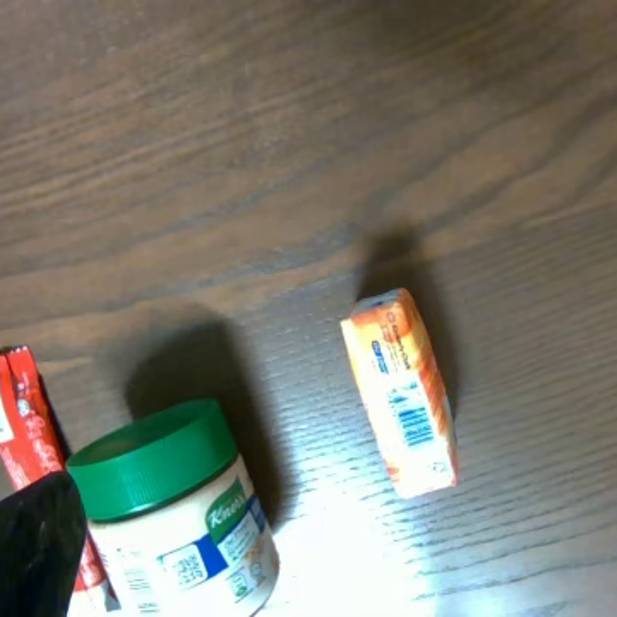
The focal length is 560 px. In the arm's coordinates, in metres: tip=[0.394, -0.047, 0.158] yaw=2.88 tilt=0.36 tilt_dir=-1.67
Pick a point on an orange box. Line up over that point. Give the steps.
Orange box: at (391, 353)
Spot straight below the gripper: (369, 377)
Error right in the image ≈ 0.008 m
Error up in the image ≈ 0.009 m
Image right, in the arm's axes = (cos(yaw), sin(yaw)) = (cos(2.88), sin(2.88)) = (-0.966, 0.259)
Image up, in the arm's axes = (-sin(yaw), cos(yaw)) = (-0.259, -0.966)
Move = error right × image right + error up × image up = 0.008 × (-0.966, 0.259) + 0.009 × (-0.259, -0.966) = (-0.010, -0.007) m
Target = tip + move = (0.394, -0.047) + (-0.010, -0.007) = (0.384, -0.054) m
Length of the move = √((-0.010)² + (-0.007)²) = 0.012 m
Lined up before moving (within 0.02 m)? 0.012 < 0.02, so yes
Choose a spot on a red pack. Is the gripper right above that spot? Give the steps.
Red pack: at (2, 374)
Spot straight below the gripper: (369, 377)
Error right in the image ≈ -0.180 m
Error up in the image ≈ -0.013 m
Image right, in the arm's axes = (cos(yaw), sin(yaw)) = (cos(2.88), sin(2.88)) = (-0.966, 0.259)
Image up, in the arm's axes = (-sin(yaw), cos(yaw)) = (-0.259, -0.966)
Move = error right × image right + error up × image up = -0.180 × (-0.966, 0.259) + (-0.013) × (-0.259, -0.966) = (0.177, -0.034) m
Target = tip + move = (0.394, -0.047) + (0.177, -0.034) = (0.571, -0.081) m
Length of the move = √(0.177² + (-0.034)²) = 0.180 m
Lined up (within 0.02 m)? 0.180 ≥ 0.02, so no
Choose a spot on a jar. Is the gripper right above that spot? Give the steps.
Jar: at (177, 523)
Spot straight below the gripper: (369, 377)
Error right in the image ≈ -0.072 m
Error up in the image ≈ -0.056 m
Image right, in the arm's axes = (cos(yaw), sin(yaw)) = (cos(2.88), sin(2.88)) = (-0.966, 0.259)
Image up, in the arm's axes = (-sin(yaw), cos(yaw)) = (-0.259, -0.966)
Move = error right × image right + error up × image up = -0.072 × (-0.966, 0.259) + (-0.056) × (-0.259, -0.966) = (0.084, 0.035) m
Target = tip + move = (0.394, -0.047) + (0.084, 0.035) = (0.478, -0.012) m
Length of the move = √(0.084² + 0.035²) = 0.091 m
Lined up (within 0.02 m)? 0.091 ≥ 0.02, so no
